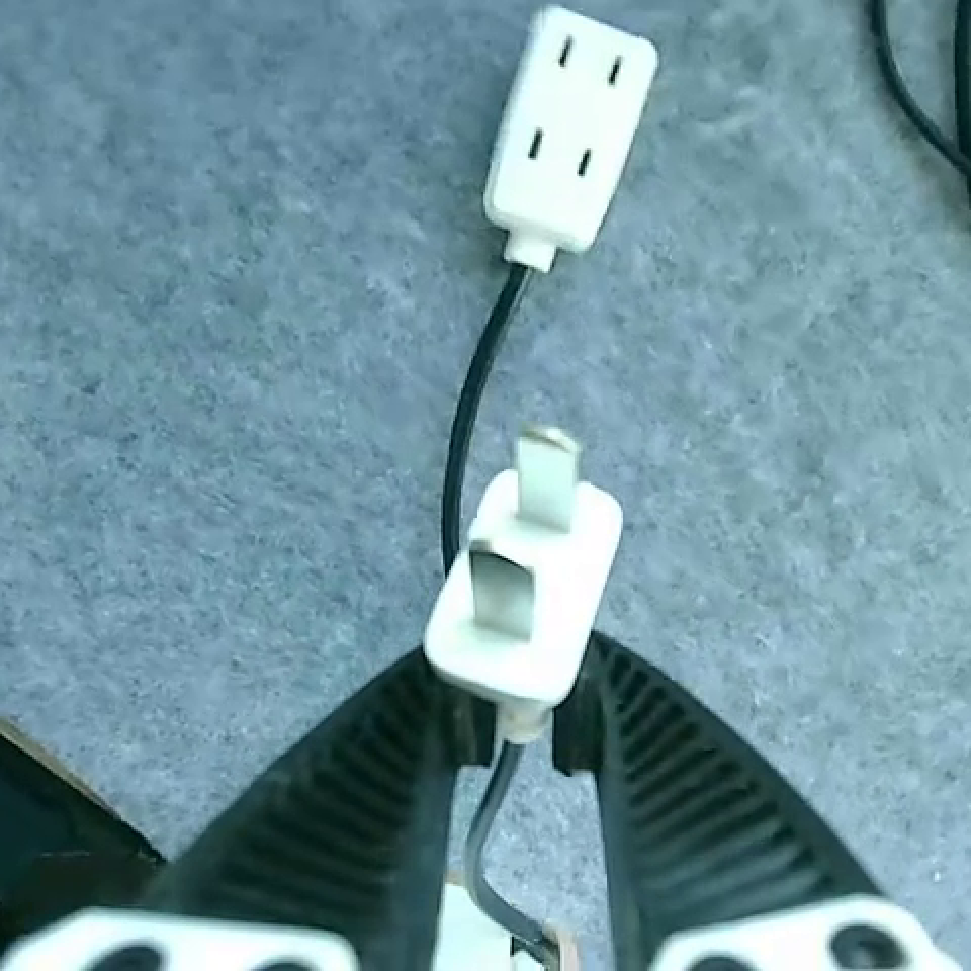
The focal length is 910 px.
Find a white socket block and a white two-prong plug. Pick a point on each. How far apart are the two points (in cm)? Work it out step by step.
White socket block: at (571, 126), depth: about 20.5 cm
White two-prong plug: at (526, 577), depth: about 10.5 cm
Offset in the image plane: about 9.1 cm
Depth offset = 20.5 - 10.5 = 10.0 cm
Total distance = sqrt(offset in the image plane^2 + depth offset^2) = sqrt(9.1^2 + 10.0^2) = 13.5 cm
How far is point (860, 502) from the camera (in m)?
0.248
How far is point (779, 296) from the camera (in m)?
0.236
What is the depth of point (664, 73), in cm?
22.4
